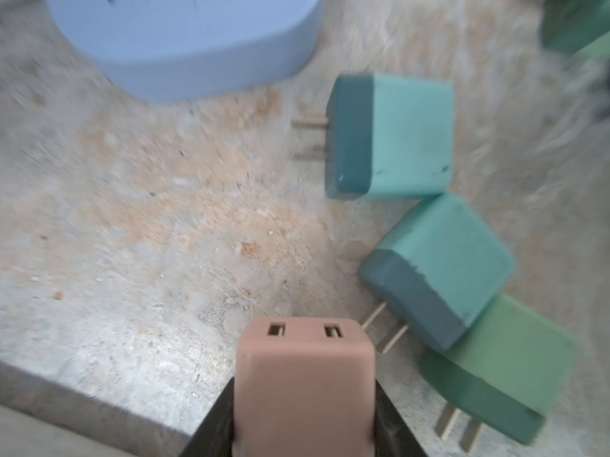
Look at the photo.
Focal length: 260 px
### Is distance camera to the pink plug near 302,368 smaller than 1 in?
No

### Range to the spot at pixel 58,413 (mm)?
108 mm

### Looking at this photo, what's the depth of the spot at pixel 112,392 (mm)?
111 mm

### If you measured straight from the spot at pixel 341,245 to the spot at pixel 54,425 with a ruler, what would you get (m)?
0.150 m

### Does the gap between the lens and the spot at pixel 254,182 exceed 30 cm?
No

